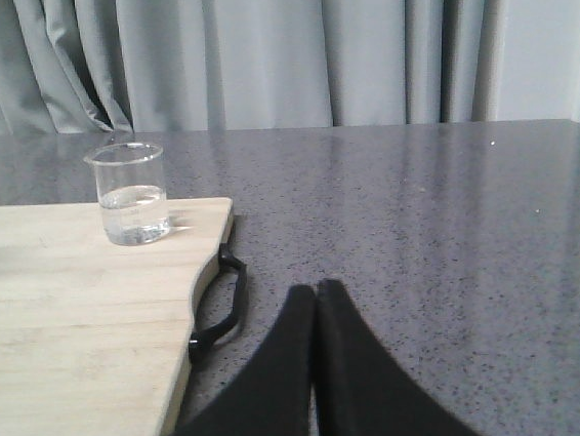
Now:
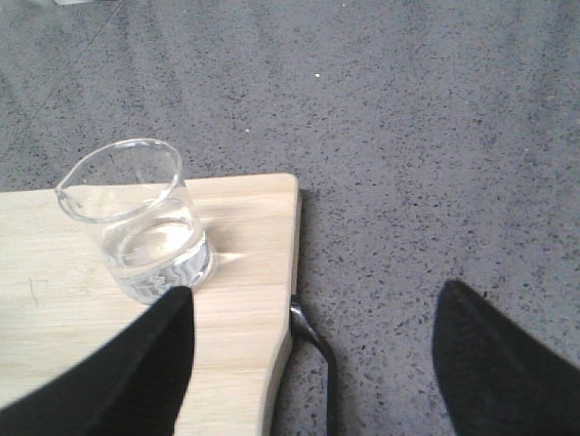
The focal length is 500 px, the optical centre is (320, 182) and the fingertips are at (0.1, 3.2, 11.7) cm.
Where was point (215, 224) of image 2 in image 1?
[175, 216]
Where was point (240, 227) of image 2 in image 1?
[191, 217]
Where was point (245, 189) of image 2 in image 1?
[196, 203]
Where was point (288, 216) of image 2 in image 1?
[223, 213]
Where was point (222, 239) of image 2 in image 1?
[178, 222]
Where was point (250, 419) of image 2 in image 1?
[187, 281]
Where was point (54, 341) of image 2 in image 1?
[57, 259]
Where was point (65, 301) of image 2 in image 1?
[65, 246]
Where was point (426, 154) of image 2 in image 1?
[322, 201]
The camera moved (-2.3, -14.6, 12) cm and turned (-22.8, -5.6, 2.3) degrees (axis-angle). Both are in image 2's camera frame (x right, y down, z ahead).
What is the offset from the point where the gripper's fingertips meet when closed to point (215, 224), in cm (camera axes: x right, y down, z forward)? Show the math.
In image 1: (175, 216)
Lens distortion: small
With the camera's turn undone = (175, 216) rotated by (22.8, 5.6, -2.3) degrees = (219, 17)
Parallax in y = 17 - 224 = -207 px
Pixels from centre = 17 - 182 = -165 px
Depth = (focal length * move down - pixels from centre * move ahead) / parallax = (500 * (-14.6) - (-165) * 12) / (-207) = (-7300 - (-1980)) / (-207) = -5320 / (-207) = 25.7 cm
Right of the camera = (x - centre x) * depth / focal length = (215 - 320) * 25.7 / 500 = -5.4 cm
Down from the camera = (y - centre y) * depth / focal length = (224 - 182) * 25.7 / 500 = 2.2 cm
Offset = (right, down, depth) - fingertips = (-5.4, 2.2, 25.7) - (0.1, 3.2, 11.7) = (-5.5, -1.0, 14.0) cm
Would the fingertips close on that exact spot? no
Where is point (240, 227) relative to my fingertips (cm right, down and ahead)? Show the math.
In image 1: (191, 217)
Lens distortion: small
With the camera's turn undone = (191, 217) rotated by (22.8, 5.6, -2.3) degrees = (235, 18)
Parallax in y = 18 - 227 = -209 px
Pixels from centre = 18 - 182 = -164 px
Depth = (focal length * move down - pixels from centre * move ahead) / parallax = (500 * (-14.6) - (-164) * 12) / (-209) = (-7300 - (-1968)) / (-209) = -5332 / (-209) = 25.5 cm
Right of the camera = (x - centre x) * depth / focal length = (240 - 320) * 25.5 / 500 = -4.1 cm
Down from the camera = (y - centre y) * depth / focal length = (227 - 182) * 25.5 / 500 = 2.3 cm
Offset = (right, down, depth) - fingertips = (-4.1, 2.3, 25.5) - (0.1, 3.2, 11.7) = (-4.2, -0.9, 13.8) cm
Would the fingertips close on that exact spot? no
